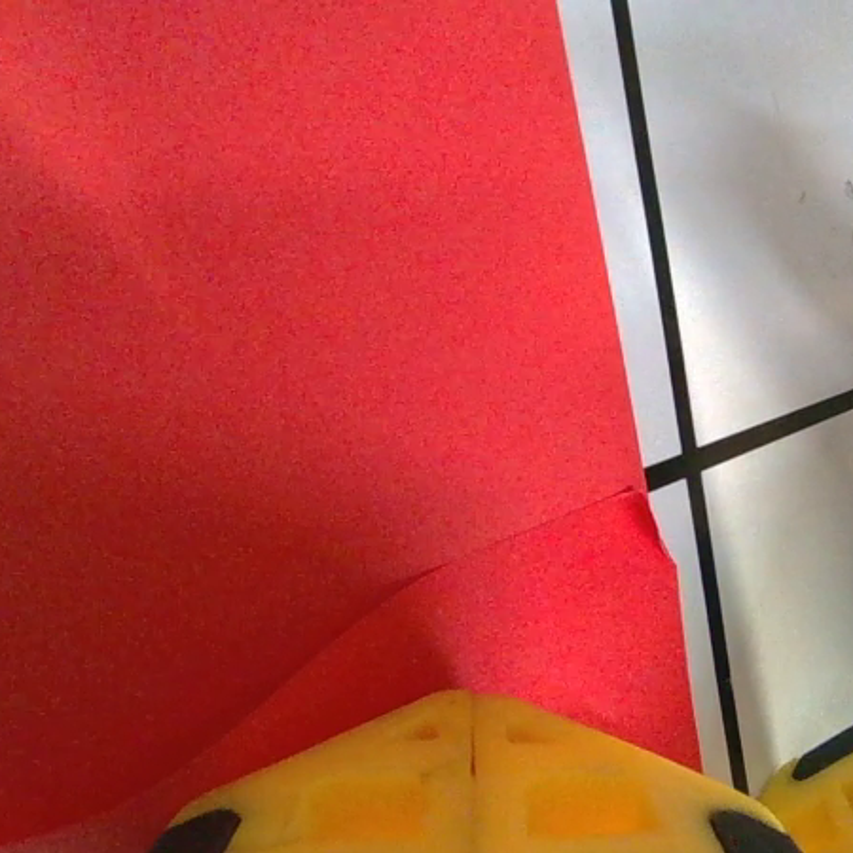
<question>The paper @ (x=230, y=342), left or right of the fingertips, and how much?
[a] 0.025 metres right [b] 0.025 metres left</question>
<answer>b</answer>
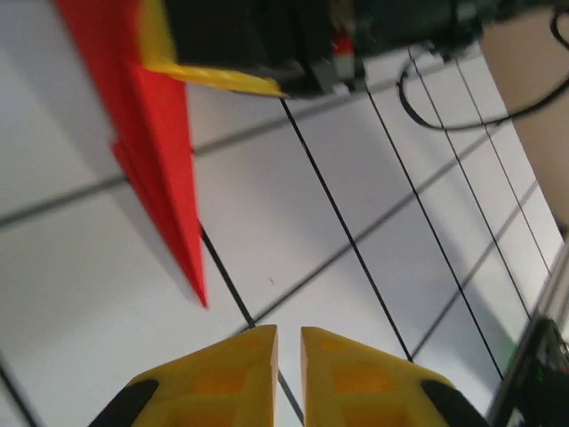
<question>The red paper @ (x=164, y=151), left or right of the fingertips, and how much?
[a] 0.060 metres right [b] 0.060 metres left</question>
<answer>b</answer>
